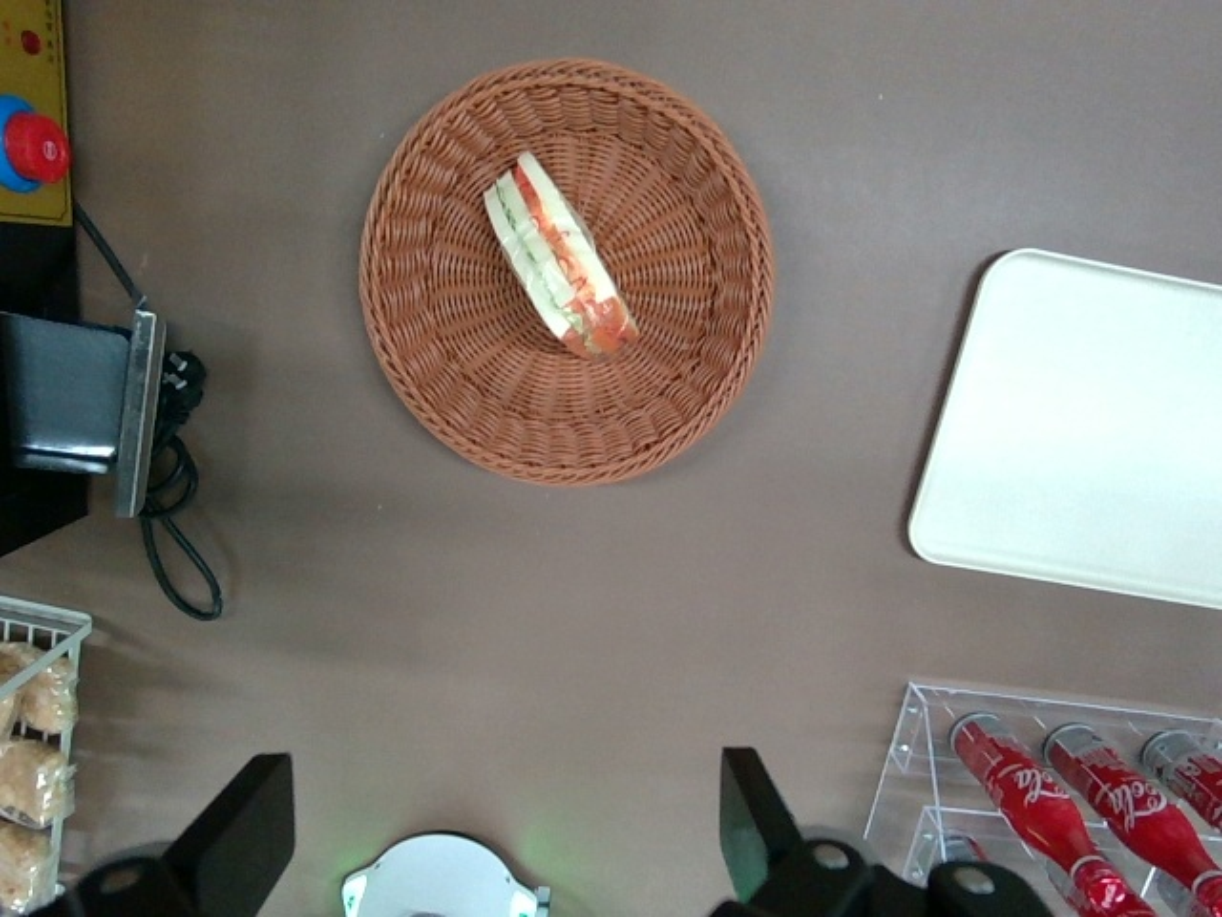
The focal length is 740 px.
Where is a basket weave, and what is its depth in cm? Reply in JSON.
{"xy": [659, 186], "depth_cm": 54.9}
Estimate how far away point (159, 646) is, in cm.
64.8
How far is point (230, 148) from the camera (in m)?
0.549
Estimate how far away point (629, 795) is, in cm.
69.7
